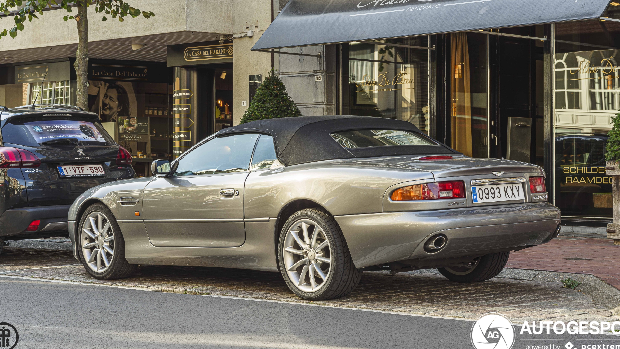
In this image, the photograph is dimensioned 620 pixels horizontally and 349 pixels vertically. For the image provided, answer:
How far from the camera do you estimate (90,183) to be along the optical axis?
8.78 metres

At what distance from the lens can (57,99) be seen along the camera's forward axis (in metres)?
21.5

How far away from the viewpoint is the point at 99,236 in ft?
24.7

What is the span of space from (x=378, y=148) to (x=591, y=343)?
239cm

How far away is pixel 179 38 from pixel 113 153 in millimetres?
8479

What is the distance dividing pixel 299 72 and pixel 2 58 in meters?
10.6

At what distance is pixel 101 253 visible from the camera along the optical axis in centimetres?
748

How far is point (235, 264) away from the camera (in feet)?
21.2

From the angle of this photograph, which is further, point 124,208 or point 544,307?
point 124,208

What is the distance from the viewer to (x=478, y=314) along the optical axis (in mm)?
5419

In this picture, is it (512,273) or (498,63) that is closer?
(512,273)

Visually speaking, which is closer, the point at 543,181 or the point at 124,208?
the point at 543,181

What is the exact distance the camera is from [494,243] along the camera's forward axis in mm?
5584

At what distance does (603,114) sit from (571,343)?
754 centimetres

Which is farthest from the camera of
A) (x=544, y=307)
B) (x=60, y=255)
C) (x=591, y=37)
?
(x=591, y=37)

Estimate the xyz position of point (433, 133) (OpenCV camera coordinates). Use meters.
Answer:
(2.14, -0.71, 13.48)

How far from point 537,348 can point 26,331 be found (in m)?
3.18

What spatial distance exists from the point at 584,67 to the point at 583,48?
0.29 metres

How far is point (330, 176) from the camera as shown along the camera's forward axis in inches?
228

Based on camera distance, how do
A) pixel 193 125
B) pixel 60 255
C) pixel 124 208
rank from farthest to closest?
pixel 193 125 → pixel 60 255 → pixel 124 208

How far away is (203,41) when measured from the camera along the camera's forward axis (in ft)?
57.3

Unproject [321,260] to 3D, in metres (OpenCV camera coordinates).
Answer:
(0.09, 0.65, 5.86)

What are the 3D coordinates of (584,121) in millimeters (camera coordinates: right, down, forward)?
(4071, -788, 11564)
